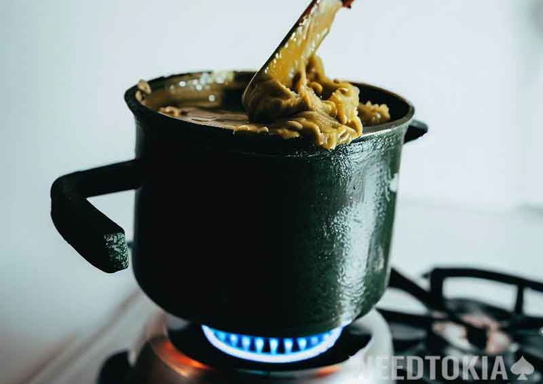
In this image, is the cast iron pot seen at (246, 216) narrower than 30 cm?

Yes

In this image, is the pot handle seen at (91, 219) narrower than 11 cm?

Yes

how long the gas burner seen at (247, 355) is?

19.9 cm

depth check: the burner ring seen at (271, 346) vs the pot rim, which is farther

The burner ring

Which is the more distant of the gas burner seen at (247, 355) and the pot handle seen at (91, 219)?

The gas burner

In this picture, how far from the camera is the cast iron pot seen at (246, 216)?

53.6 cm

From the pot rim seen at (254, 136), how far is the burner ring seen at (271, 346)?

17.1 cm

